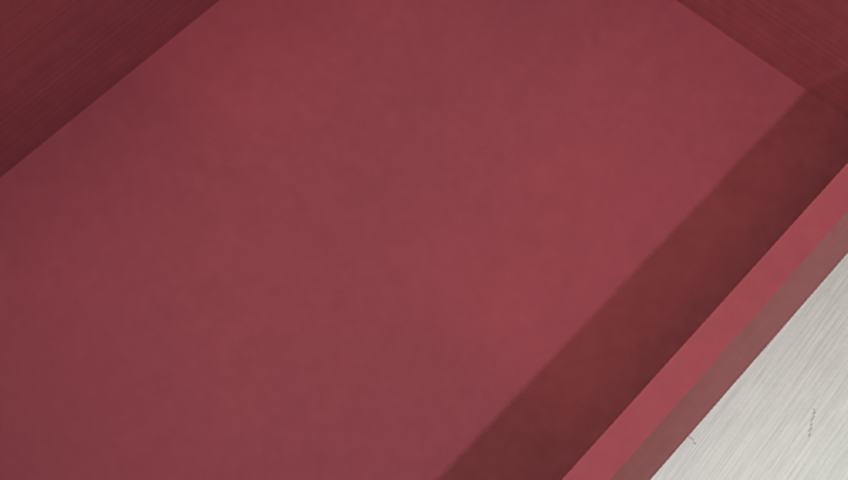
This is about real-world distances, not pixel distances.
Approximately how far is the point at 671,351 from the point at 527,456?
1.75 inches

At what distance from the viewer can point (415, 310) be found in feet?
1.09

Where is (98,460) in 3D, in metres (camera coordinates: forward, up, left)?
(0.314, -0.051, 0.075)

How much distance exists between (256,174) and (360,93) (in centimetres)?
3.6

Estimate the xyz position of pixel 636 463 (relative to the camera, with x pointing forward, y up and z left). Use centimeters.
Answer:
(26.6, -4.4, -4.1)

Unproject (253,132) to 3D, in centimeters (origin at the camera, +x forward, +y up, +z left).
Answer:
(35.6, 2.8, 4.4)

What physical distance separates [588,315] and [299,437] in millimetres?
76

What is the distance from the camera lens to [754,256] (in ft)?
1.12

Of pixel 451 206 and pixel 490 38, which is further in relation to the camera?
pixel 490 38

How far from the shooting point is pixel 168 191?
0.35m

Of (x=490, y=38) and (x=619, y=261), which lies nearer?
(x=619, y=261)

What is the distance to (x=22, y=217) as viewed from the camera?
0.34m

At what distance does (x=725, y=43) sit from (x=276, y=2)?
12.3 centimetres

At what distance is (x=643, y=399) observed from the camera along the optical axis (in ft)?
0.83

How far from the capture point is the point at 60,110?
0.35m

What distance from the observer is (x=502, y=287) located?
33.6cm

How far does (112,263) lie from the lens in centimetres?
33.8

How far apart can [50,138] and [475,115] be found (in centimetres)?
11.1

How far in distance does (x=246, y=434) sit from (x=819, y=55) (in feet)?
0.57

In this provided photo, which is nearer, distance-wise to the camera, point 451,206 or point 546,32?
point 451,206

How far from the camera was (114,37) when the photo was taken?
0.35 metres
